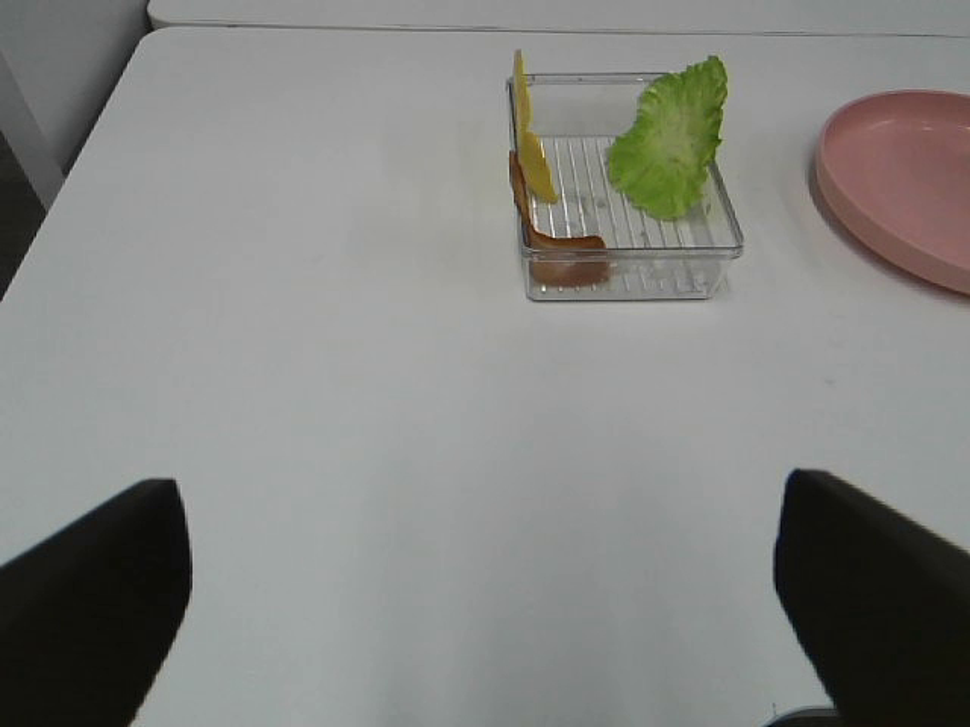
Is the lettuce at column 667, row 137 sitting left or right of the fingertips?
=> Should be right.
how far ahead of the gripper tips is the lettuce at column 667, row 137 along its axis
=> 42.1 centimeters or so.
